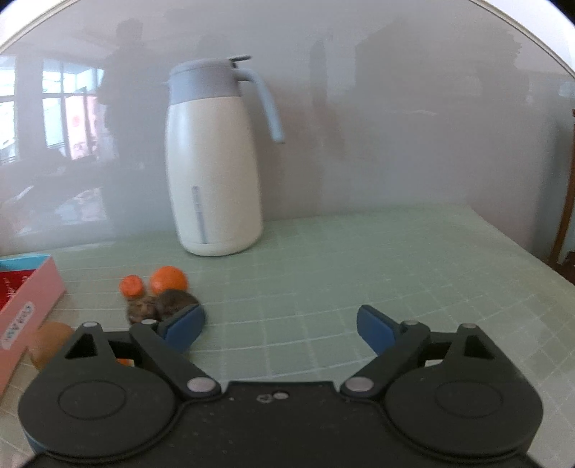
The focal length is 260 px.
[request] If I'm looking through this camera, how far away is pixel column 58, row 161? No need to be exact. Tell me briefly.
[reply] Roughly 381 millimeters.
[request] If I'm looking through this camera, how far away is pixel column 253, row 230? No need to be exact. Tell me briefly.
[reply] Roughly 373 millimeters.
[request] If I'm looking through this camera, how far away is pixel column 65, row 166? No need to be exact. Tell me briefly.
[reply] Roughly 389 millimeters.
